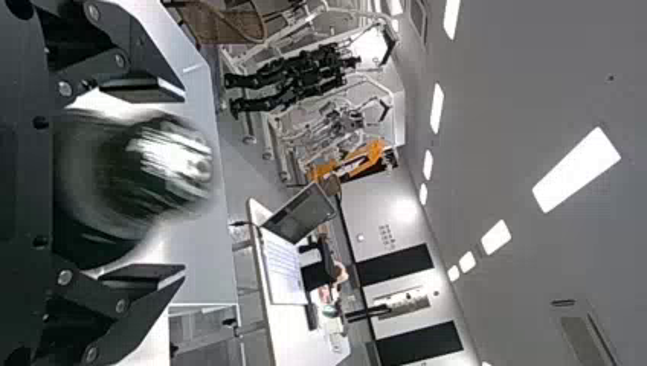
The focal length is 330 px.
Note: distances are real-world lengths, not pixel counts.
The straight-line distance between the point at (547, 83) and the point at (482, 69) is 1.13 m.
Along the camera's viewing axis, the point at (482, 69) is 3.67 m out.
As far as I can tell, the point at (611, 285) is 2.58 m from the camera.
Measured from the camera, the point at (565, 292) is 3.26 m away.
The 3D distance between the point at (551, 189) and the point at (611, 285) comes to 0.86 m.
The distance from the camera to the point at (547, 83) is 2.64 m.
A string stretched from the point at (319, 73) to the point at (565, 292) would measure 3.24 m.
